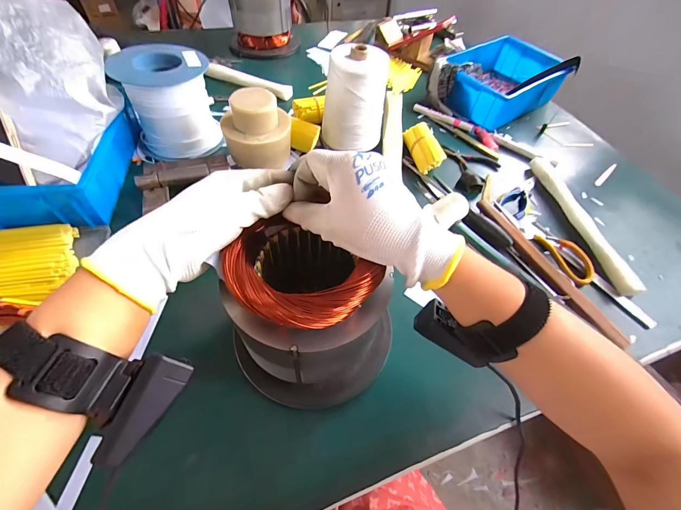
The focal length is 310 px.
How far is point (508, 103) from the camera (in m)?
0.709
